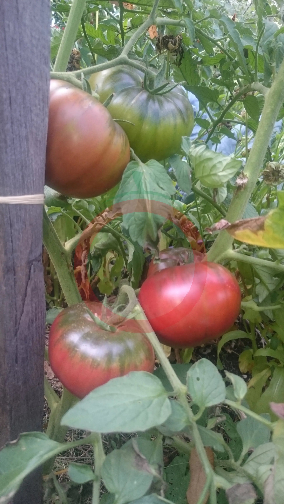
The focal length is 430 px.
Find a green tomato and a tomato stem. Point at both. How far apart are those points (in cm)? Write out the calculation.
Green tomato: pixel (145, 112), depth: about 35.1 cm
Tomato stem: pixel (60, 261), depth: about 37.1 cm
Offset across the image: about 14.2 cm
Depth offset = 37.1 - 35.1 = 2.0 cm
Straight-line distance = sqrt(offset across the image^2 + depth offset^2) = sqrt(14.2^2 + 2.0^2) = 14.3 cm
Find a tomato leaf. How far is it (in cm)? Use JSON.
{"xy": [122, 405], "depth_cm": 25.2}
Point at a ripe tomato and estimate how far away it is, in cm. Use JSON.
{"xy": [83, 143], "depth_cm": 29.4}
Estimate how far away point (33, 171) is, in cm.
29.3
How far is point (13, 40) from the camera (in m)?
0.266
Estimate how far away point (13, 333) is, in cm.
32.0
